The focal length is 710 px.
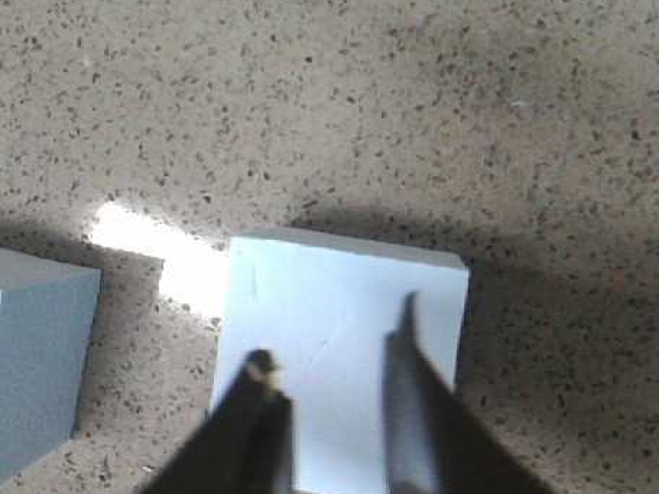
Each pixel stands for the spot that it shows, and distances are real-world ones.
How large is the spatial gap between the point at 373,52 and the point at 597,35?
69mm

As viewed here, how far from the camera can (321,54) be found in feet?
0.75

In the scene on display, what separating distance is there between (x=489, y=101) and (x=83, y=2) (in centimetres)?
14.0

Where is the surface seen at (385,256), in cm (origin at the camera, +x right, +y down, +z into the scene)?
(1.4, 0.2, 17.8)

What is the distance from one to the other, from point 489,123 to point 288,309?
0.313 ft

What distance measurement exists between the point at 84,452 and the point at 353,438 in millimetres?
188

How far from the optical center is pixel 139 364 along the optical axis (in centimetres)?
24.2

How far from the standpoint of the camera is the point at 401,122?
0.23 meters

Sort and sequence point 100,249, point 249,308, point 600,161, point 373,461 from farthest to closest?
point 100,249 → point 600,161 → point 249,308 → point 373,461

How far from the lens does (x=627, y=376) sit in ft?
0.73

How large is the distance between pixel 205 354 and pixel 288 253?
0.08m

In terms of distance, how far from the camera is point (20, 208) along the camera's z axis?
9.59 inches

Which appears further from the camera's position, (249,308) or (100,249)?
(100,249)

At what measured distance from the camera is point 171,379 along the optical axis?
24.1 cm

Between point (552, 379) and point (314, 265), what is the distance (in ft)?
0.32

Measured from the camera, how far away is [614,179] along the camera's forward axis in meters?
0.22

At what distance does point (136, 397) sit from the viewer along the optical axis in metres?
0.24

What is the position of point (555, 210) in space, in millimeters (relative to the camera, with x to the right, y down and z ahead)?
(70, -12, 223)

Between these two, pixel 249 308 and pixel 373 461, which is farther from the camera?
pixel 249 308

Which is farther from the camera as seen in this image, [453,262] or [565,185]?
[565,185]

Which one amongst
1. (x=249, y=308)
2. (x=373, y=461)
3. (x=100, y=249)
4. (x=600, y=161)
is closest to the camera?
(x=373, y=461)

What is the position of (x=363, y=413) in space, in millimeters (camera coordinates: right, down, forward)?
(4, 21, 91)

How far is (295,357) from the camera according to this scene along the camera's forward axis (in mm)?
175
